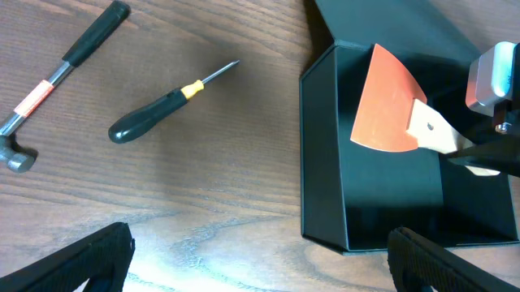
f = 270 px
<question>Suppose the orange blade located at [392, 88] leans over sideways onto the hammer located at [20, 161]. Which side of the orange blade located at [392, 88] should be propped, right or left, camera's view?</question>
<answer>left</answer>
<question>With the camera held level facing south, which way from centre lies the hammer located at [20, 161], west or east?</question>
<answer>east</answer>
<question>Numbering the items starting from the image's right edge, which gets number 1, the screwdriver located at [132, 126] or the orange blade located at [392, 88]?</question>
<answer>the orange blade</answer>
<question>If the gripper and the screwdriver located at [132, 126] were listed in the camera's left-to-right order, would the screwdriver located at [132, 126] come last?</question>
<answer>no</answer>
